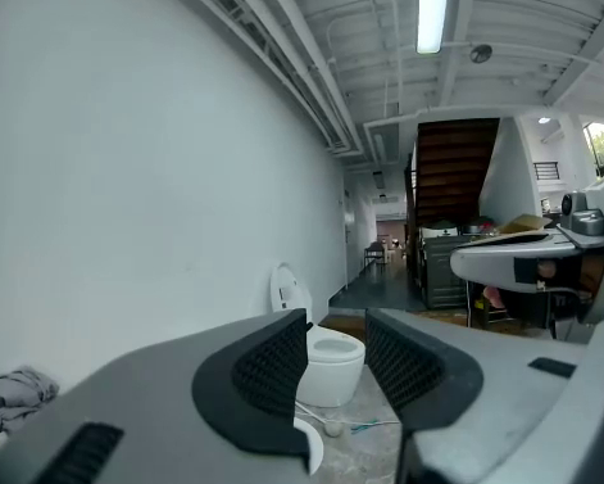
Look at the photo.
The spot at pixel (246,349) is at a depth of 77 mm.
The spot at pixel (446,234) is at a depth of 2230 mm.
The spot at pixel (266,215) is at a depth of 1413 mm.
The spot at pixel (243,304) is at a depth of 1199 mm.
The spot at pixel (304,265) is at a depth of 1911 mm.
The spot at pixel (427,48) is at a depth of 789 mm.
